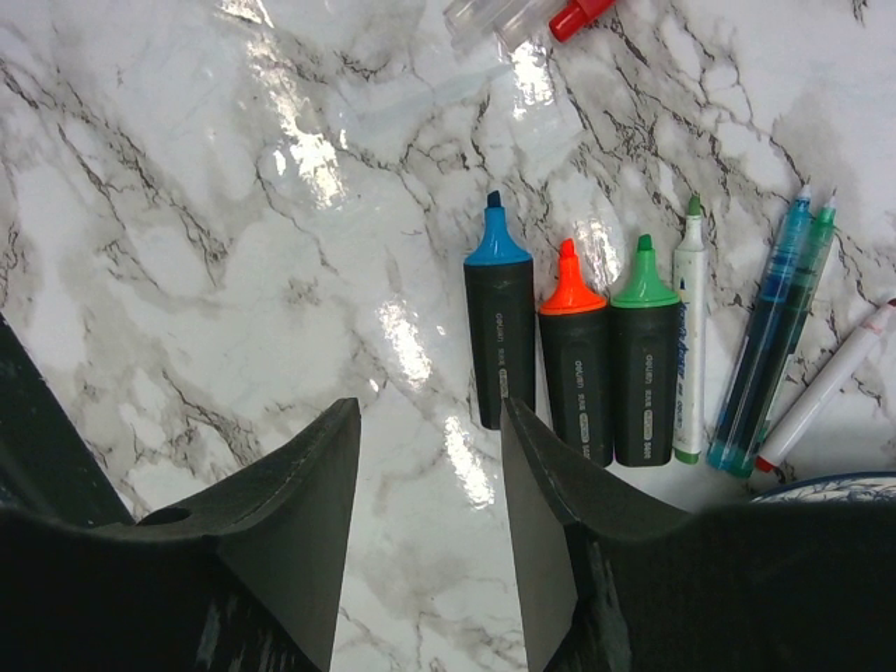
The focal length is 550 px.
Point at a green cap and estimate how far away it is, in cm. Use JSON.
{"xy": [646, 290], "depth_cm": 21.1}
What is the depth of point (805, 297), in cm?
21.2
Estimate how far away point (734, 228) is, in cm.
21.5
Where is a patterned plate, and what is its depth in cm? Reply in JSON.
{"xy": [875, 486], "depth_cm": 21.9}
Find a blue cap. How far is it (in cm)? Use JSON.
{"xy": [496, 251], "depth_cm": 21.1}
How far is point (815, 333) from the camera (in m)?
0.224
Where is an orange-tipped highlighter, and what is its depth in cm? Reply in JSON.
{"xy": [574, 318], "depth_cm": 21.4}
